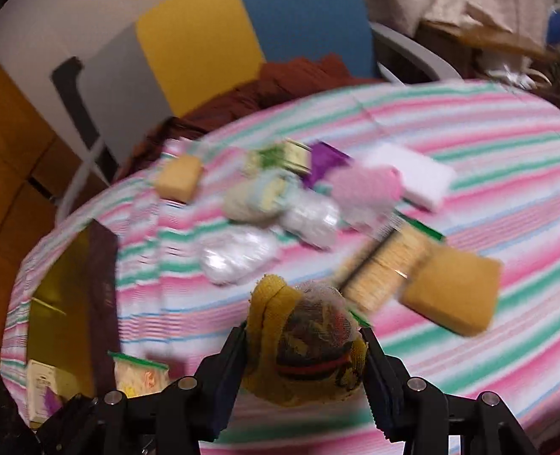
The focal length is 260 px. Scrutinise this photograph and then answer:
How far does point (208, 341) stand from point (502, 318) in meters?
0.27

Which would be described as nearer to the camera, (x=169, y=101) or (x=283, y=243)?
(x=283, y=243)

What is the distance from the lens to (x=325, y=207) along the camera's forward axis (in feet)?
0.76

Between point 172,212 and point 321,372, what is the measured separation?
1.002 feet

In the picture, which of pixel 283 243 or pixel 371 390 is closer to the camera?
pixel 371 390

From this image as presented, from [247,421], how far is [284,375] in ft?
0.42

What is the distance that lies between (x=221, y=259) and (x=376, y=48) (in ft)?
2.92

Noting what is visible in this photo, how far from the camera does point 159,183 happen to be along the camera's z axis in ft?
1.07

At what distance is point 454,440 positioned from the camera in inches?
4.31

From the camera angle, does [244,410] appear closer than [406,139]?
Yes

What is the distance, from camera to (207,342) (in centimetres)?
22.5

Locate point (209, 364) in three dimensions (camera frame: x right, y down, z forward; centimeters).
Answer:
(-2.7, 5.0, 8.6)

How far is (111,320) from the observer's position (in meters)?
0.26

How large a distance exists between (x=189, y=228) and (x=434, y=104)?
39.7 cm

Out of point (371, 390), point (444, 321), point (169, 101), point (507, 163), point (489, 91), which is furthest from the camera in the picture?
point (169, 101)

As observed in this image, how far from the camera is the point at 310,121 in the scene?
0.36 m

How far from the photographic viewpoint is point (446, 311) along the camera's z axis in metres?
0.15

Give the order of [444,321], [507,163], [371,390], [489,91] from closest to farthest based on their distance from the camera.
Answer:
[371,390] → [444,321] → [507,163] → [489,91]

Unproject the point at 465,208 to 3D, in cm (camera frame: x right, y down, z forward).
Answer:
(19.0, -2.7, 22.2)

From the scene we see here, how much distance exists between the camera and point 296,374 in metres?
0.09

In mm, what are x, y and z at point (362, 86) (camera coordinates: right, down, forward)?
(127, -234, 366)

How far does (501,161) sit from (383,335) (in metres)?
0.27

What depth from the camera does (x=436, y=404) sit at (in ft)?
0.17
